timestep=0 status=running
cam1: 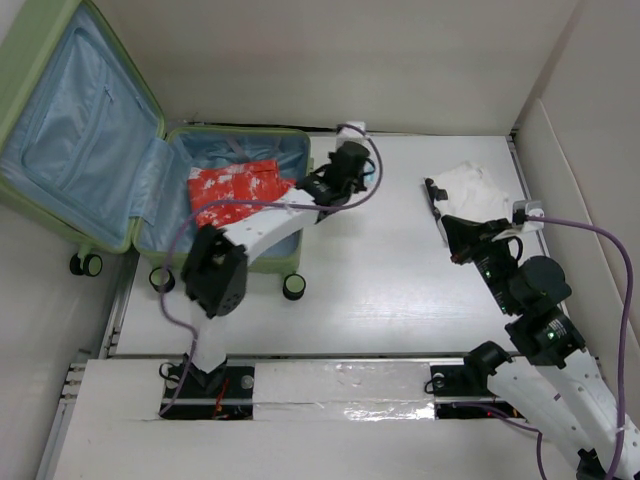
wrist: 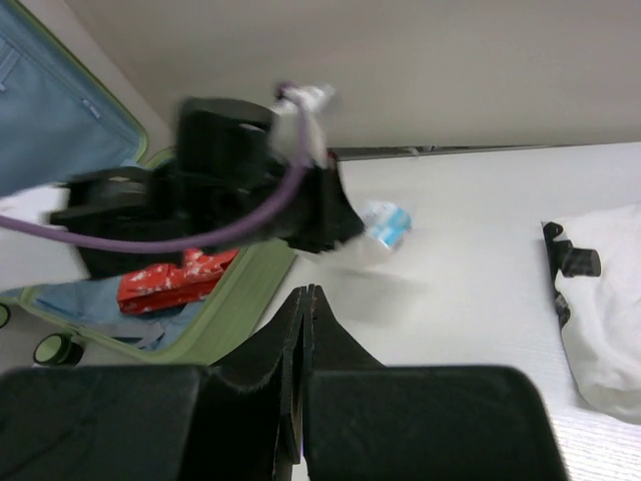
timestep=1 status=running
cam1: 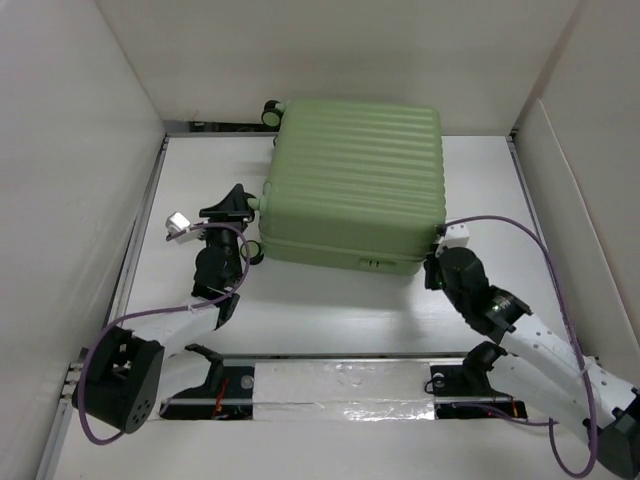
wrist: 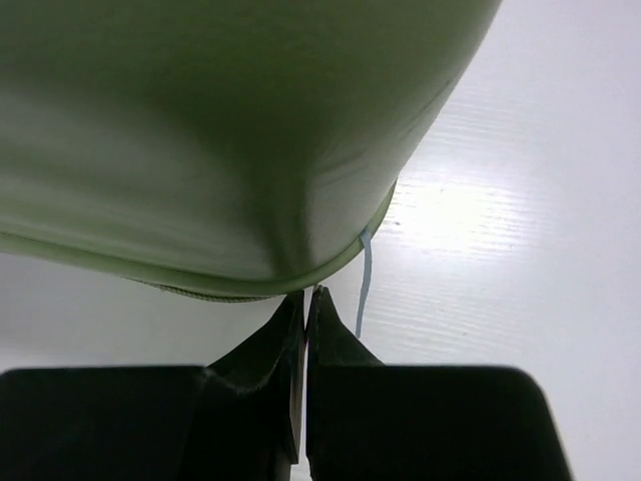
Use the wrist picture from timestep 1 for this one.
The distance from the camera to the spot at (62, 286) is 27.5 cm.
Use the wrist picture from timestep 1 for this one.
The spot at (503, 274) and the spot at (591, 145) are 11.1 cm apart.
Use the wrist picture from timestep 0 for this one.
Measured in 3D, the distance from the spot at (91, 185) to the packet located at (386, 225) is 30.2 cm.
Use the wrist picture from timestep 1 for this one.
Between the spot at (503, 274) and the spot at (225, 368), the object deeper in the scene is the spot at (503, 274).
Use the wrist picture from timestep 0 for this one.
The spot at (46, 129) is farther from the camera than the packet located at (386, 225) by 22.5 cm.
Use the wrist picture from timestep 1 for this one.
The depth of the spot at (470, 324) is 25.8 cm.
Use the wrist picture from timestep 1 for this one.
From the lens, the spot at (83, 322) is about 27.0 cm away.
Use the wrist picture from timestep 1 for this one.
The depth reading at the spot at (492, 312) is 25.8 cm.
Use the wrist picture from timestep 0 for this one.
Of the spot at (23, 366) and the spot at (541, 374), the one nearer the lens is the spot at (541, 374).
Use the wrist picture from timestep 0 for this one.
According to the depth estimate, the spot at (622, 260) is 42.1 cm from the camera.
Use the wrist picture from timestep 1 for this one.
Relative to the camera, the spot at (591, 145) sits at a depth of 27.1 cm.
